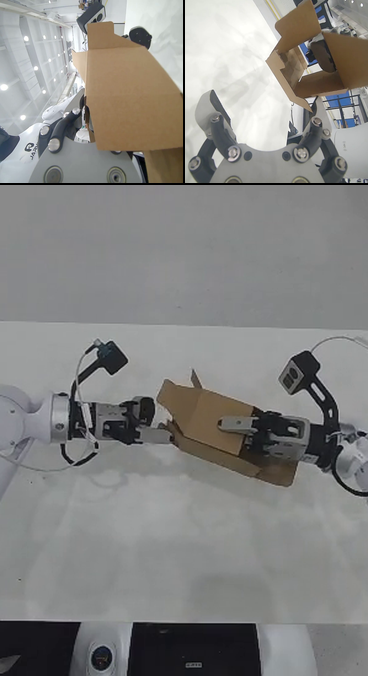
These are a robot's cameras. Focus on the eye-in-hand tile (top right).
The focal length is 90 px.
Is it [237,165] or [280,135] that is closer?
[237,165]

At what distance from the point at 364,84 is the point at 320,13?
21.7 cm

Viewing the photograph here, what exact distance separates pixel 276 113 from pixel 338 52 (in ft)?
1.061

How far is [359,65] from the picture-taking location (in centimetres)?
7.7

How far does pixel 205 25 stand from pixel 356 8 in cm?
743.4

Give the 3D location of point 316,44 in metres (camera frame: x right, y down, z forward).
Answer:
(0.060, -0.072, 0.139)

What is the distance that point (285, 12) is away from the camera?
2281 millimetres

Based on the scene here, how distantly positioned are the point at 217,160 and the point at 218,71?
198mm

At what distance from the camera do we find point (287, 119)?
1.473ft

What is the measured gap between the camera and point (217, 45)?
0.729 ft

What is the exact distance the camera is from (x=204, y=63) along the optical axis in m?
0.187

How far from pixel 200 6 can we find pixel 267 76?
0.956 feet

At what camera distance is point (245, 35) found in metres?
0.323

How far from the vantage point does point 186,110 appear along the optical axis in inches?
5.58

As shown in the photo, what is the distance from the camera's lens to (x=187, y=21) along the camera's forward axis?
0.171m

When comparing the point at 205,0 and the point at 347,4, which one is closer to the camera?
the point at 205,0

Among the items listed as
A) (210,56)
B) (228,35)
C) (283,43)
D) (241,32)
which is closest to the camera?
(283,43)

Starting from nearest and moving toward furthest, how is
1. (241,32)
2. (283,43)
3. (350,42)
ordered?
1. (350,42)
2. (283,43)
3. (241,32)

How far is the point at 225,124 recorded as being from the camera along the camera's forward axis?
70mm

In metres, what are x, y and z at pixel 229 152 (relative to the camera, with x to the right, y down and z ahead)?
(-0.029, 0.038, 0.052)

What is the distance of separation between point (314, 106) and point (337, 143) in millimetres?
422

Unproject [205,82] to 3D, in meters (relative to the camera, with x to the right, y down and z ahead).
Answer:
(-0.154, -0.021, 0.181)
